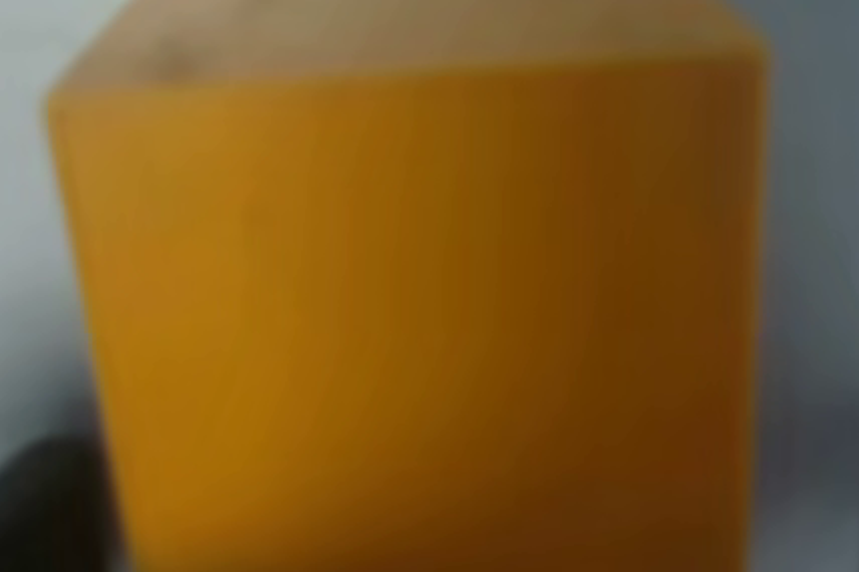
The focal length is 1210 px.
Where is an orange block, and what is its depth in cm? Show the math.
Pixel: (414, 197)
Opposite edges: (89, 312), (758, 266)
Apparent size = √((758 - 89)² + (312 - 266)²) = 671 px
True size ≈ 4.6 cm
Distance = focal length · true size / apparent size = 1210 · 4.6 / 671 = 8.3 cm
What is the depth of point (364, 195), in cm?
7.9
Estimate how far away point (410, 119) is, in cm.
7.8
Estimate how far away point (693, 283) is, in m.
0.083
